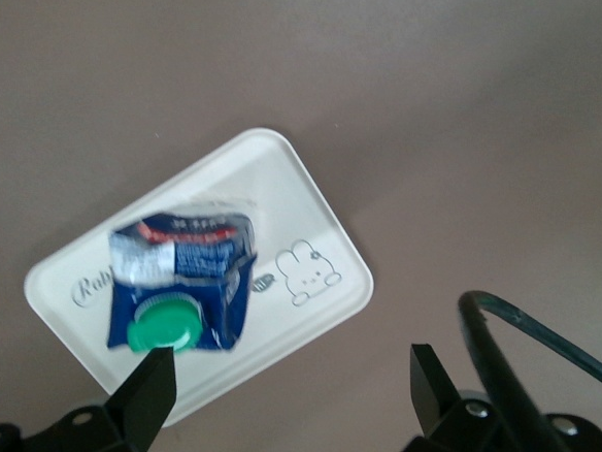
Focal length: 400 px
The along-axis distance from the fingertips to the tray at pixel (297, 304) works out to 25 cm.
